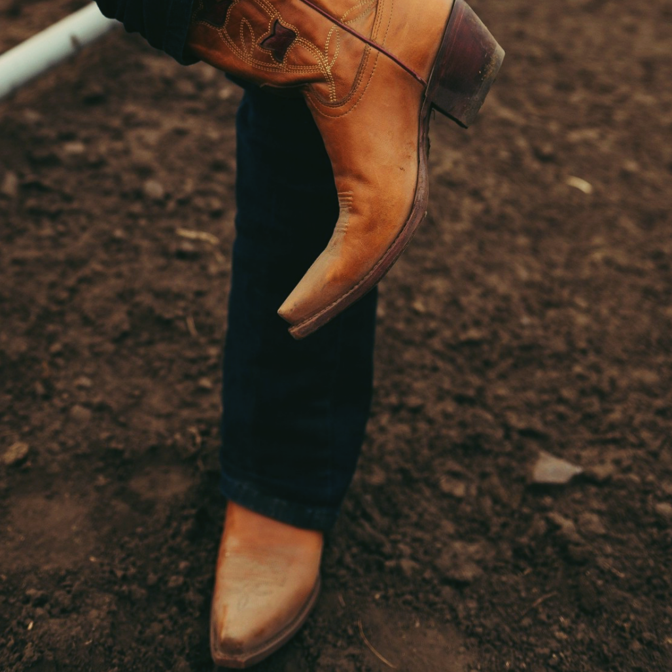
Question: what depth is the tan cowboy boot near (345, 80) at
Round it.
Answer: 110 centimeters

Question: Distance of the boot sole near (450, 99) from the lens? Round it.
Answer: 115 centimeters

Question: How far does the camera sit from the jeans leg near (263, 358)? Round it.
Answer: 124 centimeters

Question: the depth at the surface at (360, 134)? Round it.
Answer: 110 centimeters

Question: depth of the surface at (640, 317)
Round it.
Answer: 163 centimeters

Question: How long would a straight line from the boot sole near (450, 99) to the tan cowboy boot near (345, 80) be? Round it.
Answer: 10 centimeters

